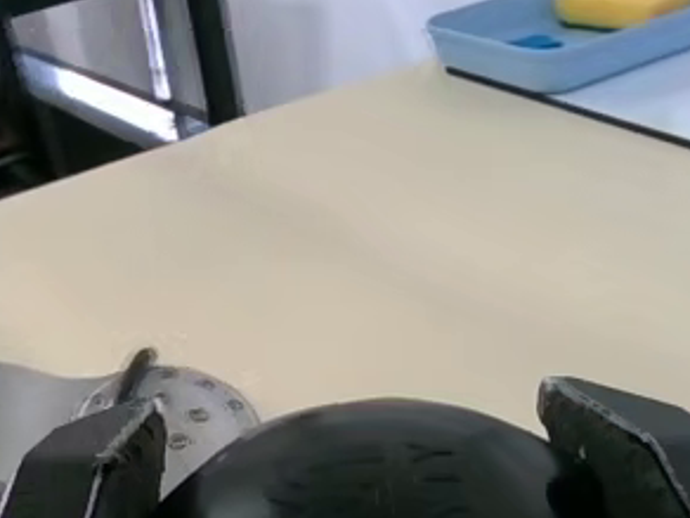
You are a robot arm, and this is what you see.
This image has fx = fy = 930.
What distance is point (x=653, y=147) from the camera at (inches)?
24.4 in
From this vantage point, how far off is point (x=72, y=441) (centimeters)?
7.8 cm
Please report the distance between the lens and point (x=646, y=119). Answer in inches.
25.7 in
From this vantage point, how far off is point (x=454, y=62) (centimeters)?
78.3 cm
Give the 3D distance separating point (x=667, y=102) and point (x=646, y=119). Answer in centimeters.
3.2 cm
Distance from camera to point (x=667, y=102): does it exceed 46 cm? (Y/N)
Y
